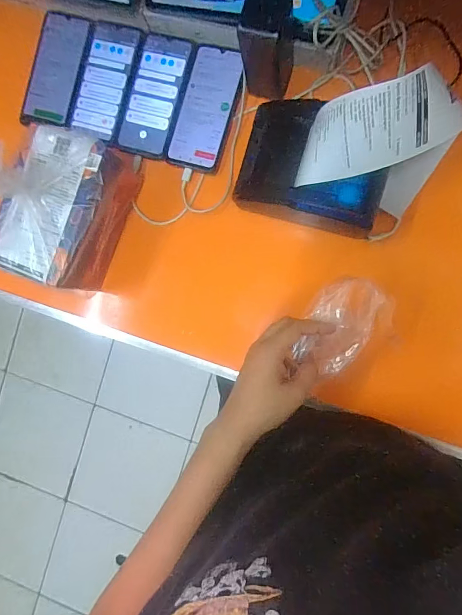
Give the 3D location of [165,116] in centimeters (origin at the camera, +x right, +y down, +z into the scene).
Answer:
(-8.9, -25.8, 51.5)

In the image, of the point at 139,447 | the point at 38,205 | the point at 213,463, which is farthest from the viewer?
the point at 139,447

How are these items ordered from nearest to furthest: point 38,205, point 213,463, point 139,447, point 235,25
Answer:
point 213,463 → point 38,205 → point 235,25 → point 139,447

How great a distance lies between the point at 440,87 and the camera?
36.8cm

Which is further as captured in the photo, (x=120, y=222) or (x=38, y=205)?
(x=120, y=222)

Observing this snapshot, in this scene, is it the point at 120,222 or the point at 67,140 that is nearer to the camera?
the point at 67,140

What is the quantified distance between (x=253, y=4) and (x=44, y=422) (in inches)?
63.14

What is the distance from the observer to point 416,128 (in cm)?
37.4

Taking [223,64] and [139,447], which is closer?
[223,64]

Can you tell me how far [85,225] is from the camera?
445mm

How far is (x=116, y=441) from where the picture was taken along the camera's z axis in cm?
147.5

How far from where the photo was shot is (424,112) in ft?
1.206

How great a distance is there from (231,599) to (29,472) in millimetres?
1700

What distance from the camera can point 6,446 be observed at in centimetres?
151.4

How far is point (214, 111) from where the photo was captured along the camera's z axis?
1.654ft

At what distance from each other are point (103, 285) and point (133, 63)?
0.993ft

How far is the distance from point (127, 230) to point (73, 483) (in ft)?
4.247

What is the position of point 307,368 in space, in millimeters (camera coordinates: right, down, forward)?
(80, 65, 401)

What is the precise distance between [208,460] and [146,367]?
1121 mm

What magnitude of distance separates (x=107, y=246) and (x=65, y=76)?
0.243 m

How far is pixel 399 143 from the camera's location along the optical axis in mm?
377

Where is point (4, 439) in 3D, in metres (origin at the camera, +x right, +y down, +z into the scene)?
(-0.890, 0.520, 1.501)

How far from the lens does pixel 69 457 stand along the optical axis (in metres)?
1.646
